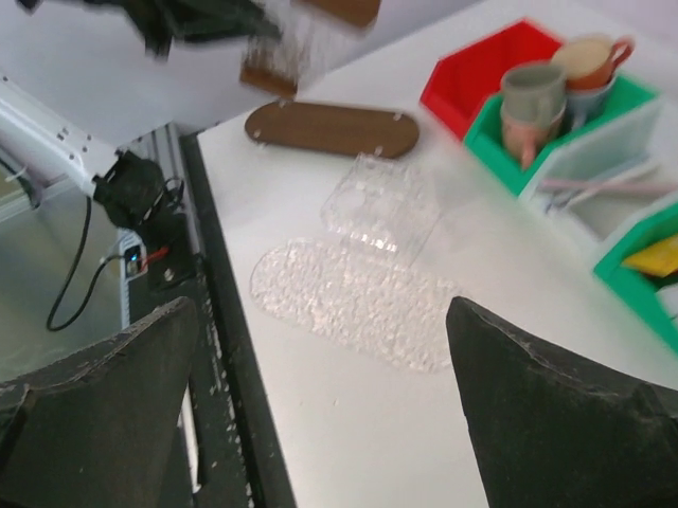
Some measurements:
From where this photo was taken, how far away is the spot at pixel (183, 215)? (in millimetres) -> About 705 millimeters.
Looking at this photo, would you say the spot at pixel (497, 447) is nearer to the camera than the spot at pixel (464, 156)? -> Yes.
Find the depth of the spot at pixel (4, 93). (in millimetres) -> About 524 millimeters.
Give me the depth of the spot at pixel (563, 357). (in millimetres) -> About 95 millimeters.
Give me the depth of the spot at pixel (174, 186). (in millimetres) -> About 767 millimeters.
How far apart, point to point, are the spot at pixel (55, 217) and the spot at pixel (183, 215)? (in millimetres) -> About 298 millimeters.
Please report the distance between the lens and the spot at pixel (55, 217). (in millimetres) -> About 816 millimeters.
